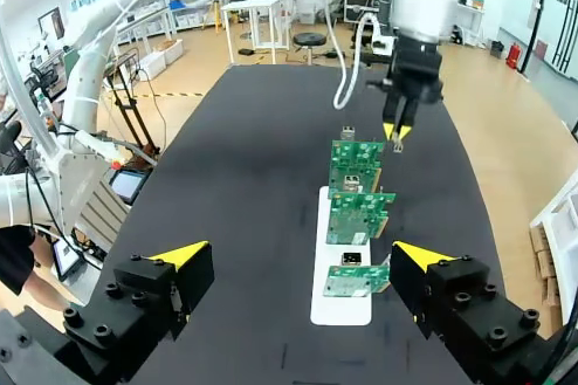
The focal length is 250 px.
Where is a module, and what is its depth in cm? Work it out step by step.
Location: (358, 217)
Opposite edges: (330, 218), (388, 219)
Size in pixels = sqrt((388 - 330)^2 + (219 - 218)^2) = 58 px
Physical size ≈ 6.7 cm
Depth = focal length * physical size / size in pixels = 250 * 6.7 / 58 = 28.9 cm
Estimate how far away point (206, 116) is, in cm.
58.8
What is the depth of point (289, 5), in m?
3.121
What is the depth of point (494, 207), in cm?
118.9
